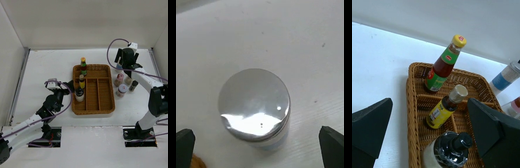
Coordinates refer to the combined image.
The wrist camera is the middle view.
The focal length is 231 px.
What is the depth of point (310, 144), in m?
0.312
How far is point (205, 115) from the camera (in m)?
0.336
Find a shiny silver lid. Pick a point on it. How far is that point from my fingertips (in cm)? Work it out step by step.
Where the fingertips would meet: at (255, 133), depth ≈ 14.9 cm
Shiny silver lid: at (254, 104), depth ≈ 18.0 cm
Ahead = object depth - fingertip depth = 18.0 - 14.9 = 3.1 cm
Right of the fingertips ≈ -0.2 cm
Down from the fingertips ≈ -1.8 cm
Total distance = √(ahead² + right² + down²) = √(3.1² + (-0.2)² + (-1.8)²) = 3.6 cm
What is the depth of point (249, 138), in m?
0.174
